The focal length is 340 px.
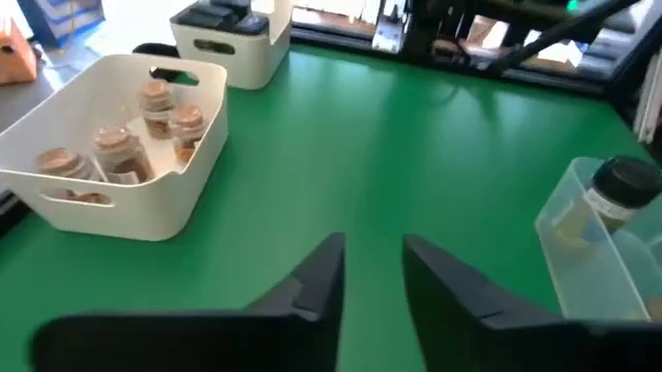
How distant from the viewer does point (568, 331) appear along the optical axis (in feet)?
0.12

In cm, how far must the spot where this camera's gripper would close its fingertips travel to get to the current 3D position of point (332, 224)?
23.7

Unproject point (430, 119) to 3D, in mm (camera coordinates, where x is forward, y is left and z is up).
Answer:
(497, -144, 105)

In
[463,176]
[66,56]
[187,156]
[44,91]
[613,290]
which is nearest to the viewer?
[613,290]

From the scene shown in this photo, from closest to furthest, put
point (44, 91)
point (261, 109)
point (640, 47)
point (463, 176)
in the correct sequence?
point (463, 176)
point (261, 109)
point (640, 47)
point (44, 91)

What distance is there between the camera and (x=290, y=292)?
0.07m

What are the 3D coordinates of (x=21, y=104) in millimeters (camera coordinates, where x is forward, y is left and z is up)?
(1767, 1665, 453)

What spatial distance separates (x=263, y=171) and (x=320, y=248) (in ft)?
1.01

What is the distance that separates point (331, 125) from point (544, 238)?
0.29 metres

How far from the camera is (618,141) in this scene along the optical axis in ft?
1.69

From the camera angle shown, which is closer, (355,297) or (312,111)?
(355,297)

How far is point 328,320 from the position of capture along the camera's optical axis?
0.07m

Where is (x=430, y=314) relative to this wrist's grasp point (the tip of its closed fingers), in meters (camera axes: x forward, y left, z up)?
(-0.031, -0.013, -0.011)

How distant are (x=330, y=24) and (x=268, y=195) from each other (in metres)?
0.46

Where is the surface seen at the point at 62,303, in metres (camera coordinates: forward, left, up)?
(0.262, 0.215, -0.090)

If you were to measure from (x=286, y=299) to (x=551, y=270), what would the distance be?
354 mm

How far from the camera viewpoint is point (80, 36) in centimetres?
233.3

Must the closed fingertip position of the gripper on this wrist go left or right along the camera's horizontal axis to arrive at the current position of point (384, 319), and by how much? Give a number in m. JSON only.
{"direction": "right", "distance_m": 0.032}

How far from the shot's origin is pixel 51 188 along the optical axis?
0.26 m

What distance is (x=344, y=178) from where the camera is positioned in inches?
15.47

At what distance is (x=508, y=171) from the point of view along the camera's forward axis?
43.4 centimetres

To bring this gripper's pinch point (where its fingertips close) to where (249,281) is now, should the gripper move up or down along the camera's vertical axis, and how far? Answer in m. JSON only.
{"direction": "down", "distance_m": 0.061}

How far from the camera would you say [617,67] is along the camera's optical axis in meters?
0.59

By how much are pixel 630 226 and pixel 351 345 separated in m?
0.34

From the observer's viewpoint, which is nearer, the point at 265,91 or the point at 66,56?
the point at 265,91

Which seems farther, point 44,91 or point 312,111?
point 44,91

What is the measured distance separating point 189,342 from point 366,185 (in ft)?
1.17
